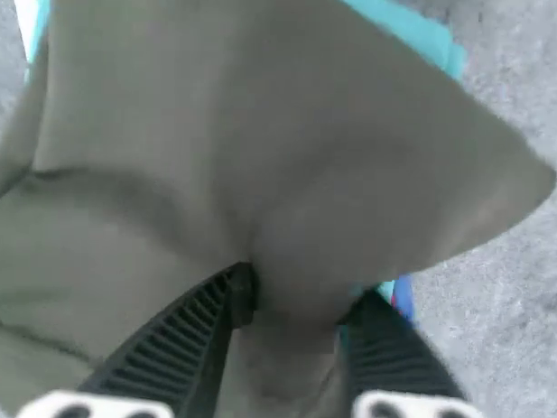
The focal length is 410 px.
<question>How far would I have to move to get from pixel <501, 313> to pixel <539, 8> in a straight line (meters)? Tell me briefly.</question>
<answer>A string stretched from pixel <501, 313> to pixel <539, 8> would measure 0.163 meters.</answer>
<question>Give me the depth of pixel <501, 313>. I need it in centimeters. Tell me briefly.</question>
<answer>The camera sees pixel <501, 313> at a depth of 23.5 centimeters.</answer>
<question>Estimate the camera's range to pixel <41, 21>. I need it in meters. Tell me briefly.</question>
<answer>Seen from the camera, pixel <41, 21> lies at a depth of 0.146 meters.</answer>
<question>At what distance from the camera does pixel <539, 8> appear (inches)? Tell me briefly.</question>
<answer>Relative to the camera, pixel <539, 8> sits at a depth of 7.6 inches.</answer>
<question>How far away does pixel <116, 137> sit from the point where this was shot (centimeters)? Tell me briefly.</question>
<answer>Pixel <116, 137> lies at roughly 15.0 centimeters from the camera.</answer>
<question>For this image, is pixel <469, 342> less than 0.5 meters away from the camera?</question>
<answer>Yes</answer>
